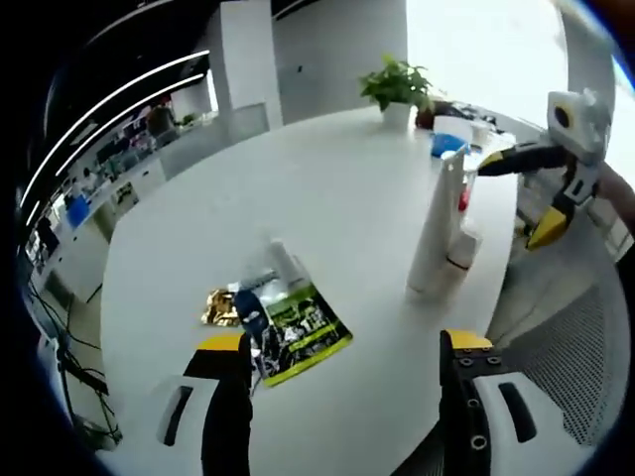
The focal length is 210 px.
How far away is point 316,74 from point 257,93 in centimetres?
83.2

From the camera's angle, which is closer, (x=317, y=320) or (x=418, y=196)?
(x=317, y=320)

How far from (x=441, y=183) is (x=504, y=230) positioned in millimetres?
323

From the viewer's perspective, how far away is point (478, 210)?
0.370 metres

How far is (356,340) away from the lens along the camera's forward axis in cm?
21.9

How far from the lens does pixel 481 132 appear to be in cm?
75.2

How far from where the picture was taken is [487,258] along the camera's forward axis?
280 mm

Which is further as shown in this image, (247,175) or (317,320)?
(247,175)

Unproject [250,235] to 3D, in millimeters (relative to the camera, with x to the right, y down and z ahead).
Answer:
(-161, -15, 362)

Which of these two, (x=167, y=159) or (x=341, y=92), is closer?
(x=167, y=159)

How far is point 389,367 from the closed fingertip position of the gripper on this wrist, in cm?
12.1

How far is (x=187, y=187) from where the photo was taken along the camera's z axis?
0.586 m

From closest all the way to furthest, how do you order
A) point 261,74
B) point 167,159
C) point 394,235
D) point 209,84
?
point 394,235, point 167,159, point 261,74, point 209,84

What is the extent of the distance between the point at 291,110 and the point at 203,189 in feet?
9.469

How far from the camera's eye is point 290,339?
0.728 feet

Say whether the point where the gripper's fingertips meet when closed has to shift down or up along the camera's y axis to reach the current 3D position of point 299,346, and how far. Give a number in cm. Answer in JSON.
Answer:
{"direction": "down", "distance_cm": 6.6}

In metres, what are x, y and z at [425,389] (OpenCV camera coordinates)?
(0.091, 0.153, 0.168)

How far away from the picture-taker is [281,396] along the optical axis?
0.573ft

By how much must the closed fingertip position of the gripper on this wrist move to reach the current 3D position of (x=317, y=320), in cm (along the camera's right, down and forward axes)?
(-2.3, 4.2, 11.5)

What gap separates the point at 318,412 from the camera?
16.2 centimetres

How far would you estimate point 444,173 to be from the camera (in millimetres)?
121

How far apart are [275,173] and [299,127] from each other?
22.61 inches

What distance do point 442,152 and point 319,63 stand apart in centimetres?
257.6

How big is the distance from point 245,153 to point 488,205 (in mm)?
847

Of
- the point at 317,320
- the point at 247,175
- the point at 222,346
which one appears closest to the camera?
the point at 222,346

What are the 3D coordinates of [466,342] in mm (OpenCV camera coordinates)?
(67, 52, 86)

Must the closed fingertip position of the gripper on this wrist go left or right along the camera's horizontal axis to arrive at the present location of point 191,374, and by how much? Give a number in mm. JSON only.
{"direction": "left", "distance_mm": 59}
